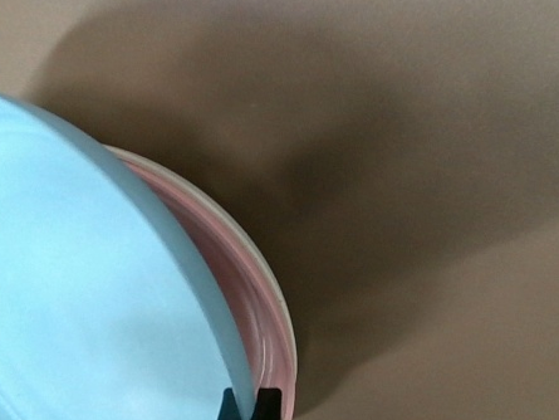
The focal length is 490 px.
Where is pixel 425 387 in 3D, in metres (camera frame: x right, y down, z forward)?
(0.072, 0.087, 0.233)

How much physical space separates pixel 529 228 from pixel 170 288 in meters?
0.139

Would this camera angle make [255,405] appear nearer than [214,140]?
Yes

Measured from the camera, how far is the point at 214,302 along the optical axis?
131 mm

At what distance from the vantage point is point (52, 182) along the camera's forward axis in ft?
0.521

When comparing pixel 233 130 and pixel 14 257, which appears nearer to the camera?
pixel 14 257

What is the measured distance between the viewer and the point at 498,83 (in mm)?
171

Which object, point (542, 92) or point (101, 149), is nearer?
point (101, 149)

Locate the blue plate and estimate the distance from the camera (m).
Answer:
(45,309), 0.179 m

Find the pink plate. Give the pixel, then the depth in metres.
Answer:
(246,296), 0.183 metres

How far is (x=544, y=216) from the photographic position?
185 millimetres

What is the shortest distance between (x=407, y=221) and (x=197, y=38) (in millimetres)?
111

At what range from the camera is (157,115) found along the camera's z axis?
21.0cm

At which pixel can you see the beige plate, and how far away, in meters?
(285, 338), 0.194 meters

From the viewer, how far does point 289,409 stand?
0.642 feet

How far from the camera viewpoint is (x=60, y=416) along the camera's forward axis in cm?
19.6

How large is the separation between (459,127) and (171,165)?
121 millimetres

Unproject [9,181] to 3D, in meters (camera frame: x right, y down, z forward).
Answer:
(-0.090, -0.009, 0.162)

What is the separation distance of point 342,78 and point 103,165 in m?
0.097

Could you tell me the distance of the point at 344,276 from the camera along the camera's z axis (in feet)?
0.715
